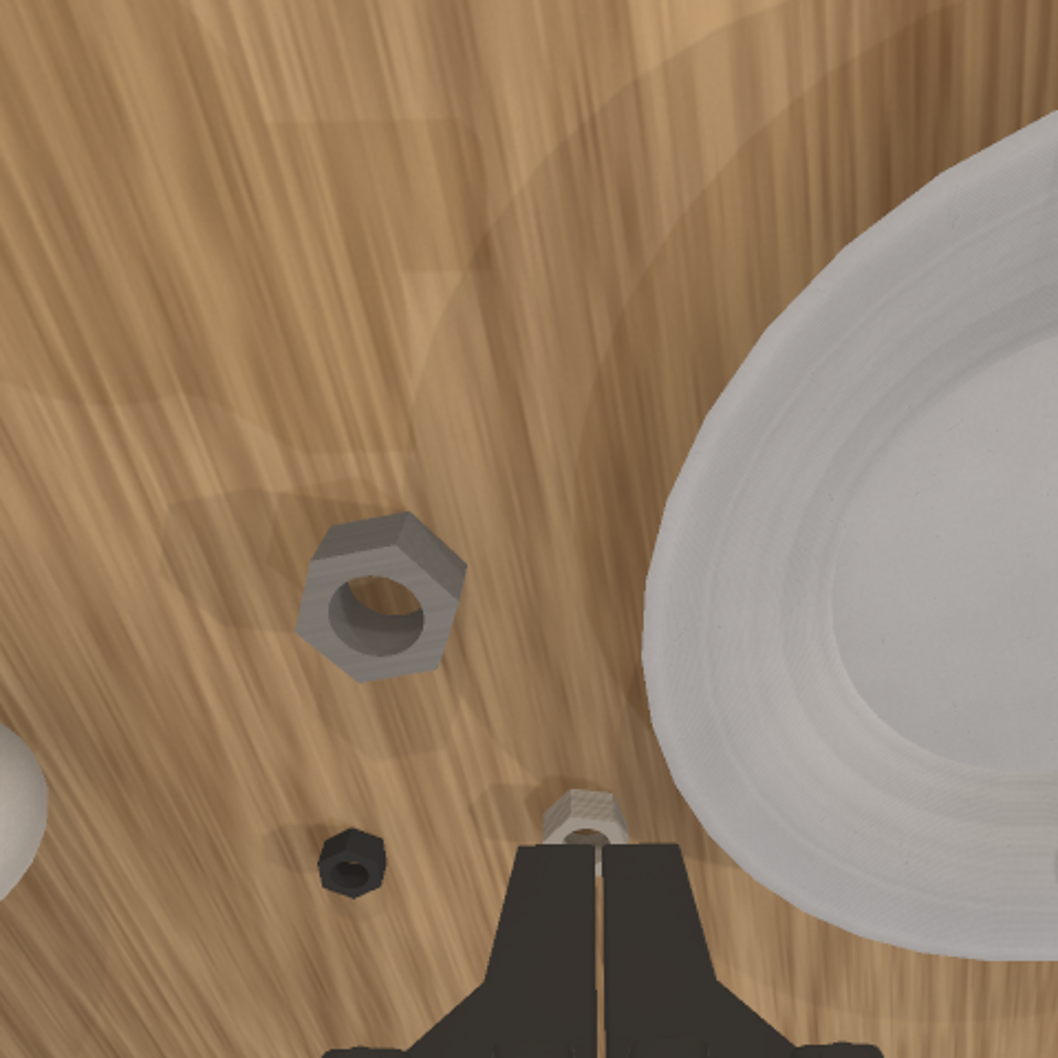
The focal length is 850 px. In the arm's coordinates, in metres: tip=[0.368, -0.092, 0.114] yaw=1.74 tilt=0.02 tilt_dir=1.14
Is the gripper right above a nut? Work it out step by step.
Nut: pixel (366, 629)
Spot straight below the gripper: (589, 588)
Error right in the picture ≈ -0.041 m
Error up in the picture ≈ -0.003 m
Picture right, in the arm's axes = (cos(yaw), sin(yaw)) = (cos(1.74), sin(1.74)) = (-0.168, 0.986)
Picture up, in the arm's axes = (-sin(yaw), cos(yaw)) = (-0.986, -0.168)
Move = error right * picture right + error up * picture up = -0.041 * (-0.168, 0.986) + (-0.003) * (-0.986, -0.168) = (0.010, -0.040) m
Target = tip + move = (0.368, -0.092) + (0.010, -0.040) = (0.378, -0.132) m
Length of the move = sqrt(0.010^2 + (-0.040)^2) = 0.041 m
Lined up (within 0.02 m)? 0.041 >= 0.02, so no
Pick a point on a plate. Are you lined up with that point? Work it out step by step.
Plate: pixel (1012, 547)
Spot straight below the gripper: (589, 588)
Error right in the picture ≈ 0.077 m
Error up in the picture ≈ 0.009 m
Picture right, in the arm's axes = (cos(yaw), sin(yaw)) = (cos(1.74), sin(1.74)) = (-0.168, 0.986)
Picture up, in the arm's axes = (-sin(yaw), cos(yaw)) = (-0.986, -0.168)
Move = error right * picture right + error up * picture up = 0.077 * (-0.168, 0.986) + 0.009 * (-0.986, -0.168) = (-0.022, 0.074) m
Target = tip + move = (0.368, -0.092) + (-0.022, 0.074) = (0.346, -0.018) m
Length of the move = sqrt((-0.022)^2 + 0.074^2) = 0.077 m
Lined up (within 0.02 m)? 0.077 >= 0.02, so no
